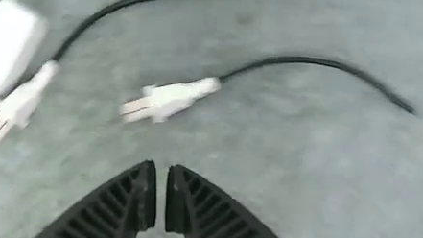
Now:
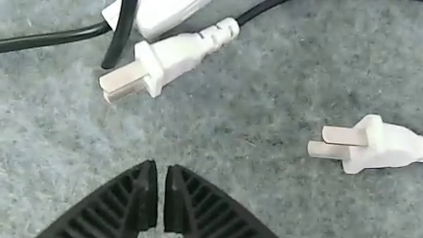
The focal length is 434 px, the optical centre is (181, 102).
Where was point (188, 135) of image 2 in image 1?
[57, 140]
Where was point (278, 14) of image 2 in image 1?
[78, 45]
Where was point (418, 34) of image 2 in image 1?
[168, 20]
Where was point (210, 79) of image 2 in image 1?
[55, 101]
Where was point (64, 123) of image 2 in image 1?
out of view
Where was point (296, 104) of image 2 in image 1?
[113, 93]
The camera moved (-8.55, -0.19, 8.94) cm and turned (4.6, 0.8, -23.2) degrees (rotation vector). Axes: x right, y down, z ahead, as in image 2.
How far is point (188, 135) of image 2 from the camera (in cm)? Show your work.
Same point in image 1: (57, 140)
Lens distortion: small
Without the rotation = (57, 140) rotated by (-4.6, -0.8, 23.2) degrees = (38, 121)
Shift in x = 38 - 188 = -150 px
Pixels from centre = 38 - 181 = -143 px
Depth = (focal length × move right - pixels from centre × move ahead) / shift = (434 × (-8.55) - (-143) × 8.94) / (-150) = (-3710.7 - (-1278.42)) / (-150) = -2432.28 / (-150) = 16.2 cm
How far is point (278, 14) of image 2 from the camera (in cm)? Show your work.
Same point in image 1: (78, 45)
Lens distortion: small
Without the rotation = (78, 45) rotated by (-4.6, -0.8, 23.2) degrees = (97, 42)
Shift in x = 97 - 278 = -181 px
Pixels from centre = 97 - 181 = -84 px
Depth = (focal length × move right - pixels from centre × move ahead) / shift = (434 × (-8.55) - (-84) × 8.94) / (-181) = (-3710.7 - (-750.96)) / (-181) = -2959.74 / (-181) = 16.4 cm
